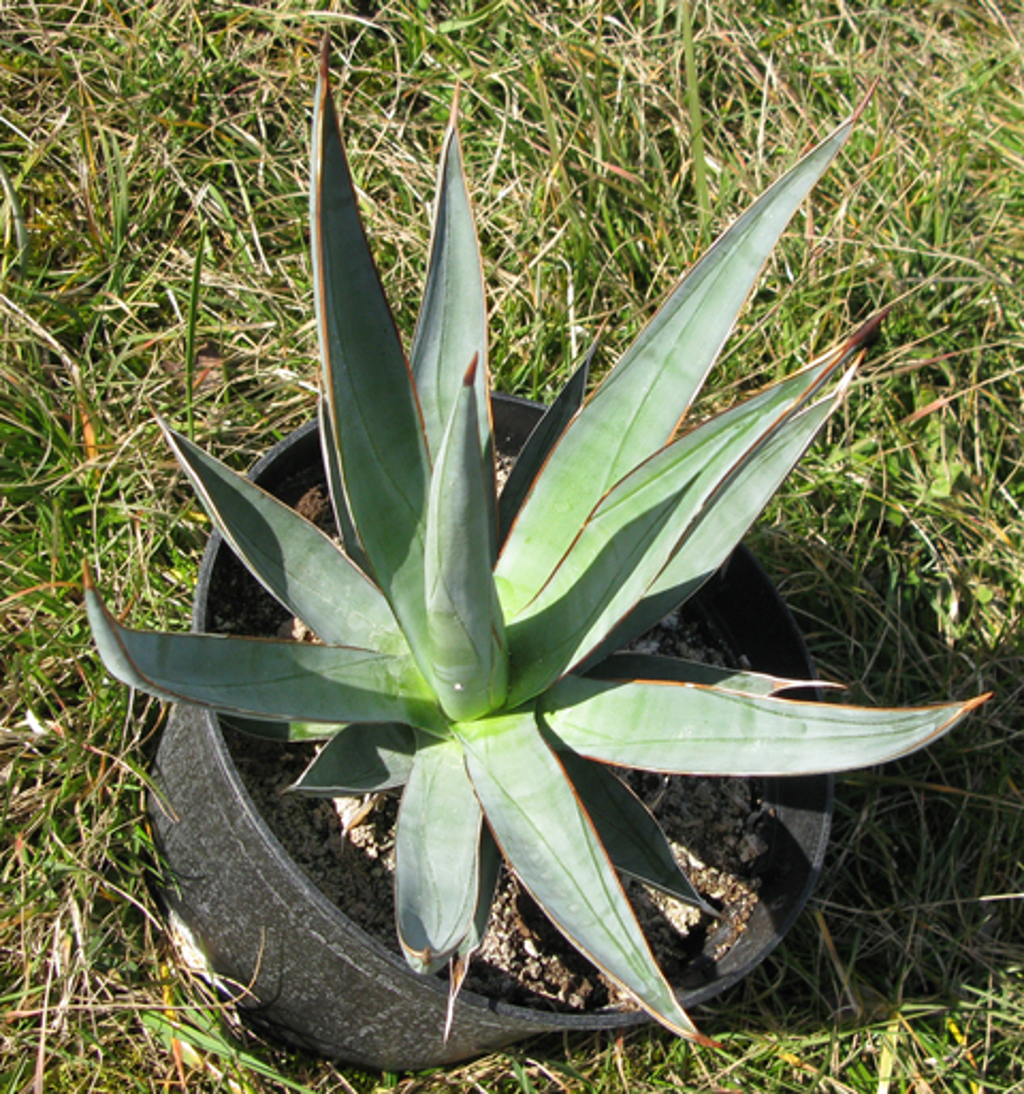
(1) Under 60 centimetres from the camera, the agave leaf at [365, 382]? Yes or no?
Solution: yes
